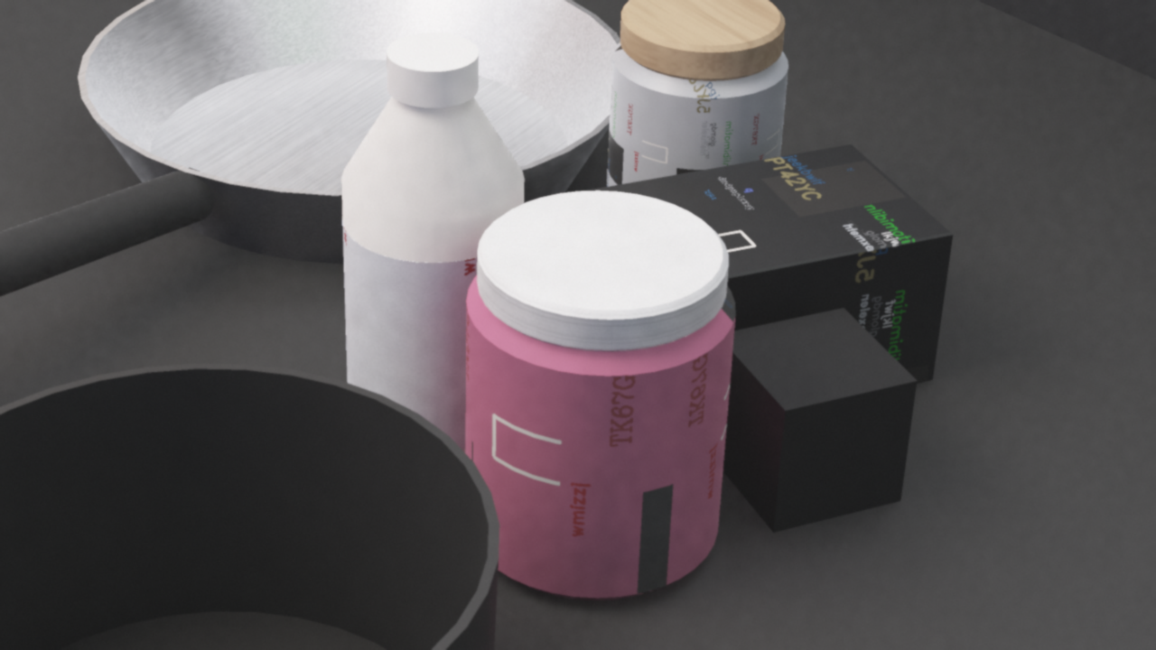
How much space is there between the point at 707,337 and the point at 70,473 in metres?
0.198

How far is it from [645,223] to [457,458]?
0.123m

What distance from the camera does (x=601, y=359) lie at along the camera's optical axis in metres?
0.663

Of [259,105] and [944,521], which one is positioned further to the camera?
[259,105]

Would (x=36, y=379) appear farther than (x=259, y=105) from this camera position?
No

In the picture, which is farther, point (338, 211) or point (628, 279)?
point (338, 211)

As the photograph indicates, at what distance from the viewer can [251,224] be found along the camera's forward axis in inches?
34.66

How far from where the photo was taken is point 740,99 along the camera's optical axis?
842mm

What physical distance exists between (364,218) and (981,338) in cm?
27.3

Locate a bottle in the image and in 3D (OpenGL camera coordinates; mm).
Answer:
(422,227), at (-51, 32, -712)

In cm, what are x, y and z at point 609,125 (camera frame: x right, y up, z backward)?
(1.3, 8.4, -91.9)

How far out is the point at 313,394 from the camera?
0.652 metres

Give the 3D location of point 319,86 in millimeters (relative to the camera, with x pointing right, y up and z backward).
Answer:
(-122, 112, -1027)

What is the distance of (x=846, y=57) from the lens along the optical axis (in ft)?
3.552

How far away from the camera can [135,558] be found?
681mm

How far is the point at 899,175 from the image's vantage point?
3.206 feet

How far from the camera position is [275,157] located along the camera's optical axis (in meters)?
0.964

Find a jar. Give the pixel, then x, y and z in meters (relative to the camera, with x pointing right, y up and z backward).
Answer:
[600,390], at (0.007, -0.020, -0.665)

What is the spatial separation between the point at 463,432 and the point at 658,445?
0.100 m
